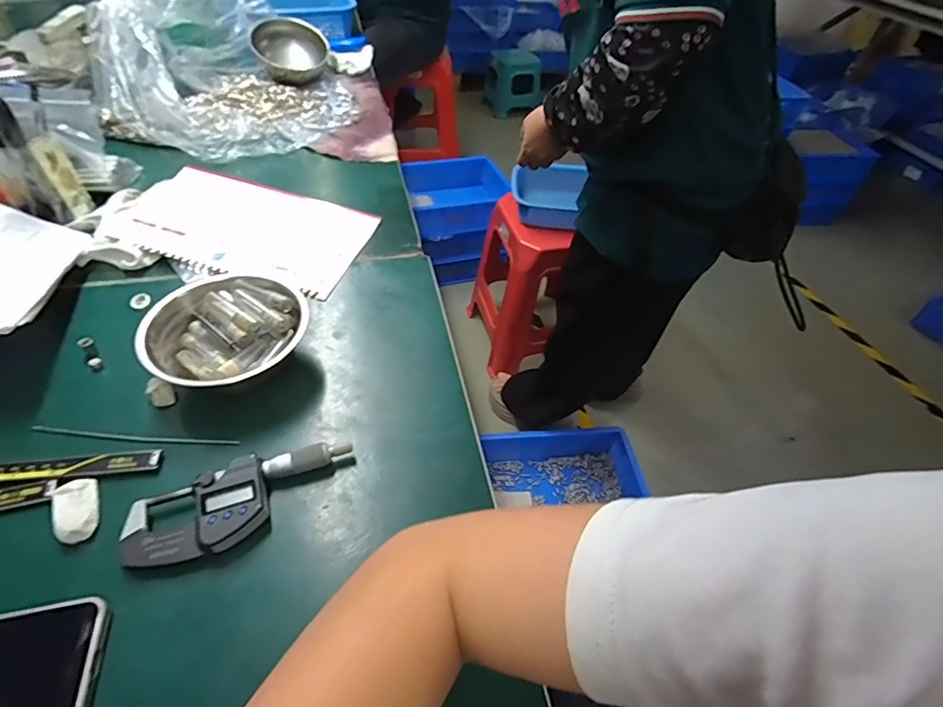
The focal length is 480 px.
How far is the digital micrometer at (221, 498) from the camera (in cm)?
33.3
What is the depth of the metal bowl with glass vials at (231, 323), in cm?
40.5
